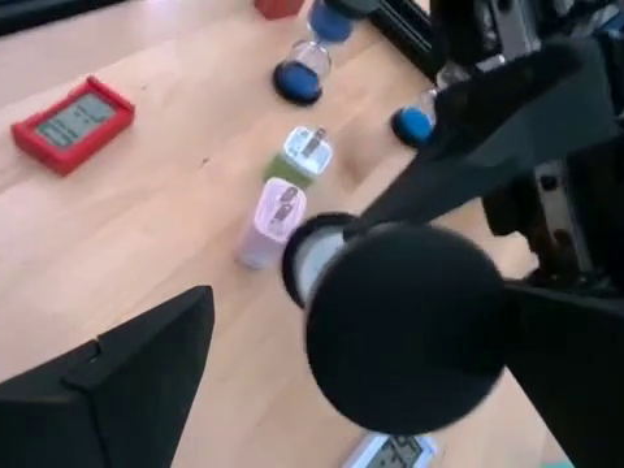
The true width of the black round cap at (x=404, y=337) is 4.3 centimeters.
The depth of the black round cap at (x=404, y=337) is 8.9 centimeters.
